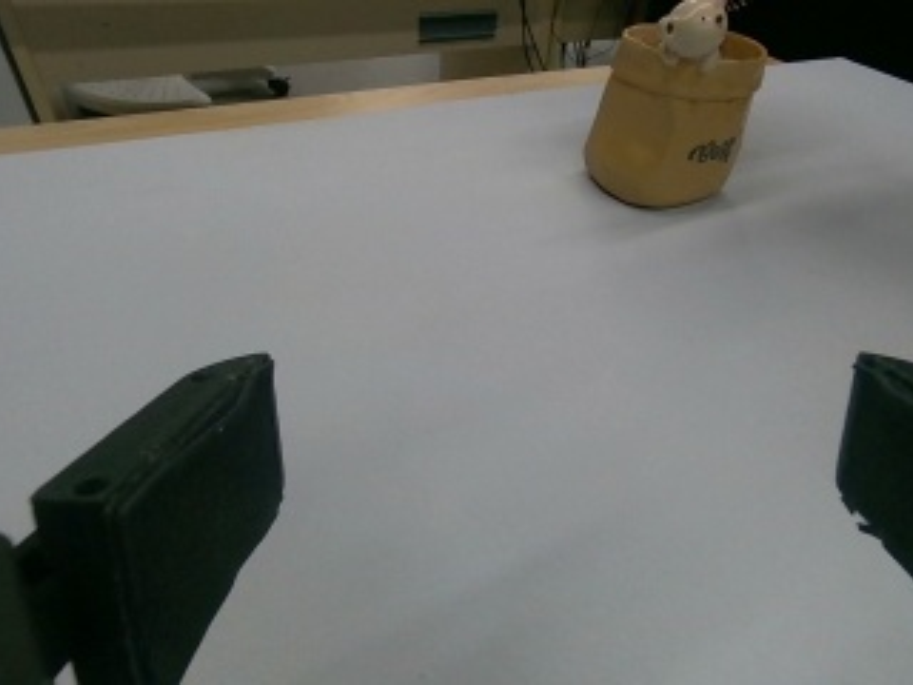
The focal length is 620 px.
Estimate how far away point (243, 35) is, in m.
1.285
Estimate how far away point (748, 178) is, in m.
0.377
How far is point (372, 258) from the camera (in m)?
0.275
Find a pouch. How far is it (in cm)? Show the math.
Location: (671, 121)
Endpoints: (642, 207), (690, 60)
Size in pixels = sqrt((690 - 642)^2 + (207 - 60)^2) = 155 px
Real size: about 7.3 cm
Distance from the camera = focal length * real size / size in pixels = 620 * 7.3 / 155 = 29.2 cm
